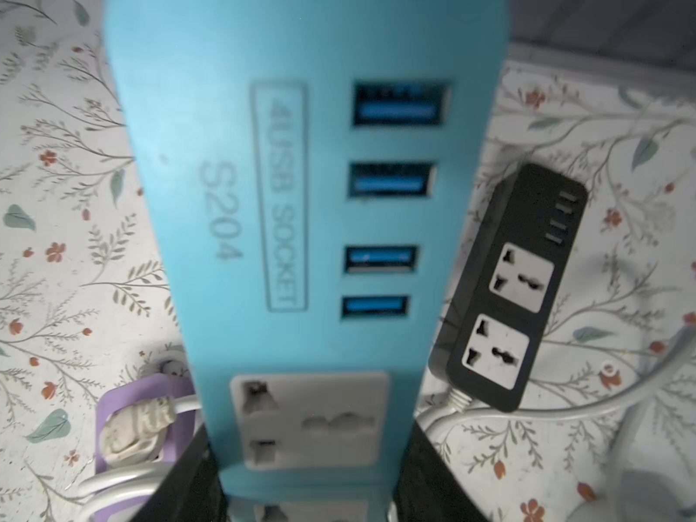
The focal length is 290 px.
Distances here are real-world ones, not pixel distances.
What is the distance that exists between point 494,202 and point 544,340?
4.02 inches

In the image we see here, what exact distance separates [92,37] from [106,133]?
0.317 feet

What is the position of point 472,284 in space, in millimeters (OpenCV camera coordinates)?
(85, 15, 214)

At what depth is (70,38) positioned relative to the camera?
242 mm

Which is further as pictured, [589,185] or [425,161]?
[589,185]

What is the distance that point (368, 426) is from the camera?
68 mm

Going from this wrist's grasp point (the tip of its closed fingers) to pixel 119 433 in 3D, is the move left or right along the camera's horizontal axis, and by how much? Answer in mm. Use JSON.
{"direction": "left", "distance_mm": 108}

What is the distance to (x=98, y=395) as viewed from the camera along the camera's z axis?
0.657 feet

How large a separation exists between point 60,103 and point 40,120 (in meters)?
0.022

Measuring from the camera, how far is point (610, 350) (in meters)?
0.237

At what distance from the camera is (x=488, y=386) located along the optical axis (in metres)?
0.197

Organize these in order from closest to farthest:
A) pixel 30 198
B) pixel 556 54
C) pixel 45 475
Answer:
1. pixel 45 475
2. pixel 30 198
3. pixel 556 54

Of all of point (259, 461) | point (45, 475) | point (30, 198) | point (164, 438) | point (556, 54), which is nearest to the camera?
point (259, 461)

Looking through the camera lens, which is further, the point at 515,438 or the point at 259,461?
the point at 515,438

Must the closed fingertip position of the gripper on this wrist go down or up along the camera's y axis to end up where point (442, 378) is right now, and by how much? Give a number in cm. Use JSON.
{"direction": "down", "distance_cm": 2.6}

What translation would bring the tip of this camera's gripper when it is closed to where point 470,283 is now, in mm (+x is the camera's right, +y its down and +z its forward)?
(95, -35, 123)

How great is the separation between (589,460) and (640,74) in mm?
292

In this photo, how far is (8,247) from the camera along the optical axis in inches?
8.27

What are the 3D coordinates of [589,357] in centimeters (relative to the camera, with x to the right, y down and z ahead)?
(17.3, 6.5, 23.5)

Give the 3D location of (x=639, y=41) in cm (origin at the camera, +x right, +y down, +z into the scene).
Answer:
(25.4, -18.0, 28.5)

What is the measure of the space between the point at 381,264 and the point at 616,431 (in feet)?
0.902

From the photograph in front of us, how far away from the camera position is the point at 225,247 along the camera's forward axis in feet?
0.145

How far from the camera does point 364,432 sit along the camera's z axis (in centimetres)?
6.8

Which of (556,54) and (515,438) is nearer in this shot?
(515,438)

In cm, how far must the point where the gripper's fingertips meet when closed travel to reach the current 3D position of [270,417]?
3.8

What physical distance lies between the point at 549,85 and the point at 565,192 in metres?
0.108

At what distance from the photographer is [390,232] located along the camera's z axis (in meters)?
0.047
